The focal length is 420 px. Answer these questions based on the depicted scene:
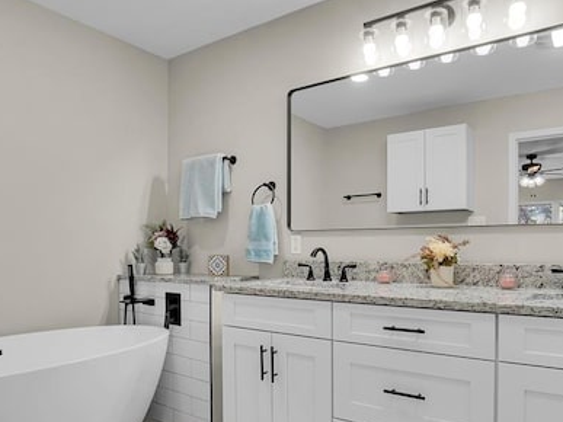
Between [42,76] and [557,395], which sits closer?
[557,395]

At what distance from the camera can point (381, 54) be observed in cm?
234

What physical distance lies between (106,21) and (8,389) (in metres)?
2.29

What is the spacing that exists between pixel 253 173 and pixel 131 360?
1376mm

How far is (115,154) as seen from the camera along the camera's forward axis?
3116mm

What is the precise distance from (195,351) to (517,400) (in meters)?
1.83

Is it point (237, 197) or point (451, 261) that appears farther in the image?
point (237, 197)

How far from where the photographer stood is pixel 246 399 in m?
1.97

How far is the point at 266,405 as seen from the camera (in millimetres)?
1897

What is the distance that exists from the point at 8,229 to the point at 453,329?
8.13ft

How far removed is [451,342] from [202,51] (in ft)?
8.92

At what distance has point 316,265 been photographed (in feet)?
8.20

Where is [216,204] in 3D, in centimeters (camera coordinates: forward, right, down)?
(292, -43, -4)

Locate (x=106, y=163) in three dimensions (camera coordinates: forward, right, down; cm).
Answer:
(306, -119, -32)

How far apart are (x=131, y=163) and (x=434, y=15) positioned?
2.24 m

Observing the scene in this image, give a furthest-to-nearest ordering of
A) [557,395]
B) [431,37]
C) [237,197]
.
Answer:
1. [237,197]
2. [431,37]
3. [557,395]

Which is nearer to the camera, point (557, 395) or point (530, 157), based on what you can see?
point (557, 395)

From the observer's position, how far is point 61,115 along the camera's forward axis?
2.86 metres

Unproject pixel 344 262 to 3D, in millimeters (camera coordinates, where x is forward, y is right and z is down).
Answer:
(2384, 367, 301)

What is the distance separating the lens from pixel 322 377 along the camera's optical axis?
5.67ft

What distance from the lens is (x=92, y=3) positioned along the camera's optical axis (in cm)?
275

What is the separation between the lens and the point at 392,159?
2.22 meters

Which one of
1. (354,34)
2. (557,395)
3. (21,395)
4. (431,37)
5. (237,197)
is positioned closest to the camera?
(557,395)
